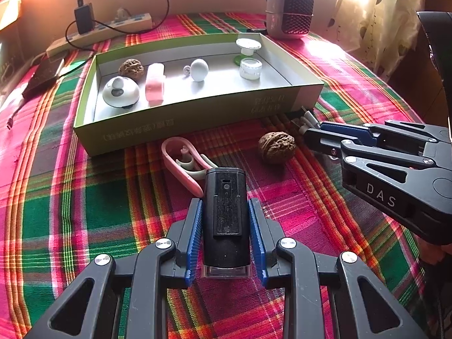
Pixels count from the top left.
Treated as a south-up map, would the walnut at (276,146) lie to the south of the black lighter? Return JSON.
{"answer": "yes"}
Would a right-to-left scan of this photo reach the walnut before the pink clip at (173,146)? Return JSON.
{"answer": "yes"}
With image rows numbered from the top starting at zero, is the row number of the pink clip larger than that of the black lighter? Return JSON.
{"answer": "no"}
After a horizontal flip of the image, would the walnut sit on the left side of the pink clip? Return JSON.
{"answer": "yes"}
